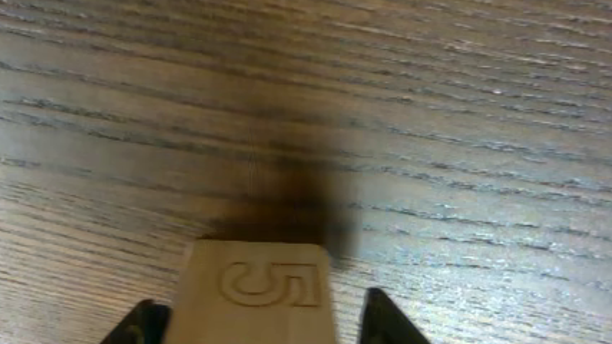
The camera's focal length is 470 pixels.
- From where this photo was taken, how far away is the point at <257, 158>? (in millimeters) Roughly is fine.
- 94 mm
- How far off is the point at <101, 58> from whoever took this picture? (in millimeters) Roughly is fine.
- 83 mm
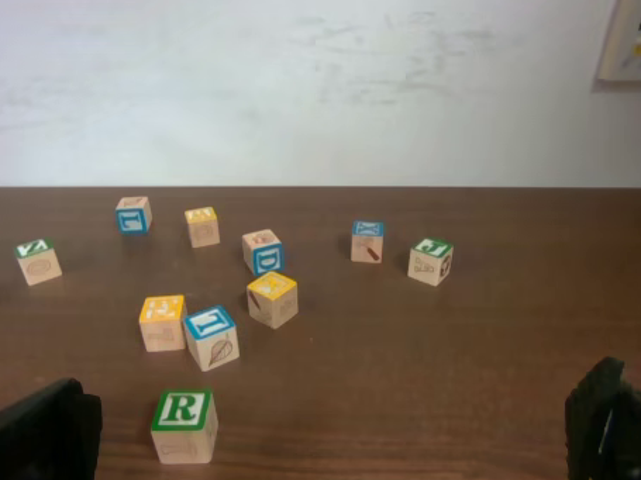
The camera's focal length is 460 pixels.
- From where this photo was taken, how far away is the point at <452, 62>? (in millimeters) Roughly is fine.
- 553 mm
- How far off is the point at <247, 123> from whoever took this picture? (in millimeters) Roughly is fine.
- 591 mm
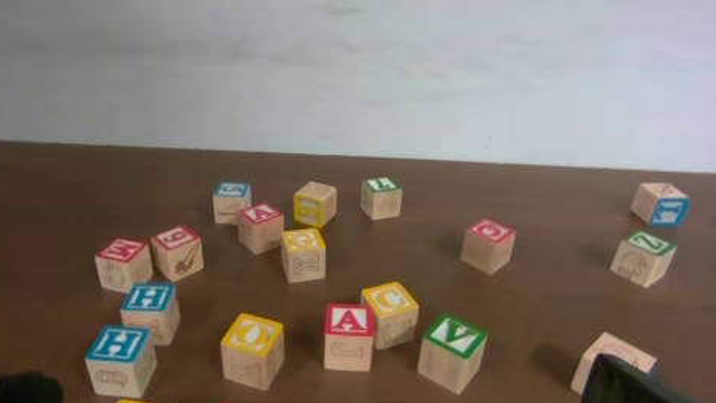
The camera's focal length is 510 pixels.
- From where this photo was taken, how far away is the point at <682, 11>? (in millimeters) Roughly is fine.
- 553 mm
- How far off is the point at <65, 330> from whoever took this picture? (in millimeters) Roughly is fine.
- 335 mm
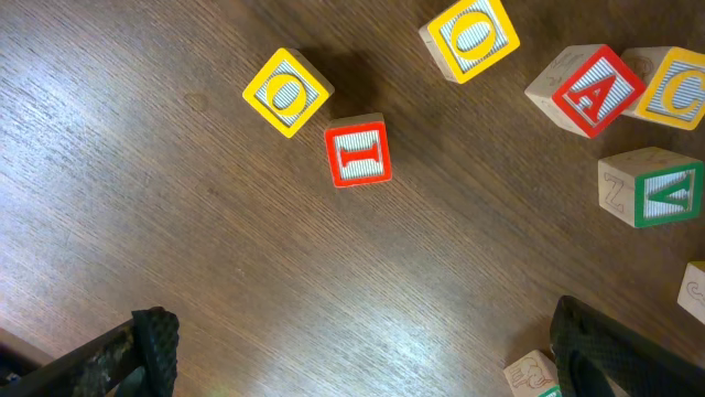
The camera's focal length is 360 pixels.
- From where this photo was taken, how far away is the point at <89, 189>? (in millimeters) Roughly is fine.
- 223 mm
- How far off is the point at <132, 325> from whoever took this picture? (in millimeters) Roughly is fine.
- 78 mm
